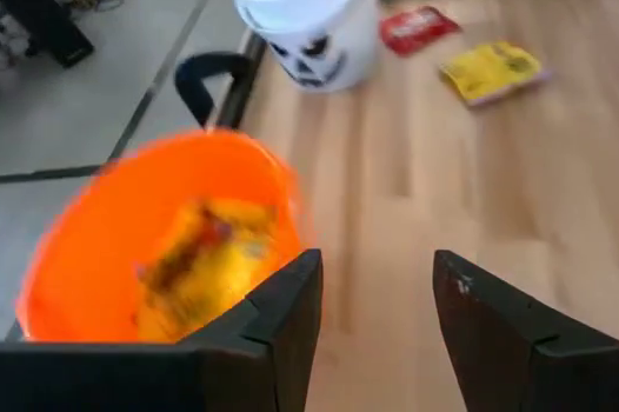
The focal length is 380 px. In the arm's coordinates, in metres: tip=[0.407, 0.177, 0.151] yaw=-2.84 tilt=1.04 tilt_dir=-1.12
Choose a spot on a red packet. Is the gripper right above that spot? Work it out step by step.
Red packet: pixel (408, 30)
Where the gripper would land: (433, 393)
Offset right in the image ≈ 0.029 m (as if seen from straight overhead; perspective puts the point's pixel left of the landing spot)
Offset up in the image ≈ 0.374 m
Image right, in the arm's axes = (cos(yaw), sin(yaw)) = (cos(-2.84), sin(-2.84)) = (-0.955, -0.297)
Image up, in the arm's axes = (-sin(yaw), cos(yaw)) = (0.297, -0.955)
Move = offset right × image right + offset up × image up = 0.029 × (-0.955, -0.297) + 0.374 × (0.297, -0.955) = (0.083, -0.366) m
New position = tip + move = (0.407, 0.177) + (0.083, -0.366) = (0.490, -0.189) m
Length of the move = √(0.083² + (-0.366)²) = 0.375 m
Lined up (within 0.02 m)? 0.375 ≥ 0.02, so no
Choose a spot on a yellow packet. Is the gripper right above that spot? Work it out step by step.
Yellow packet: pixel (494, 68)
Where the gripper would land: (433, 393)
Offset right in the image ≈ 0.100 m
Offset up in the image ≈ 0.279 m
Image right, in the arm's axes = (cos(yaw), sin(yaw)) = (cos(-2.84), sin(-2.84)) = (-0.955, -0.297)
Image up, in the arm's axes = (-sin(yaw), cos(yaw)) = (0.297, -0.955)
Move = offset right × image right + offset up × image up = 0.100 × (-0.955, -0.297) + 0.279 × (0.297, -0.955) = (-0.013, -0.296) m
New position = tip + move = (0.407, 0.177) + (-0.013, -0.296) = (0.394, -0.119) m
Length of the move = √((-0.013)² + (-0.296)²) = 0.296 m
Lined up (within 0.02 m)? 0.296 ≥ 0.02, so no
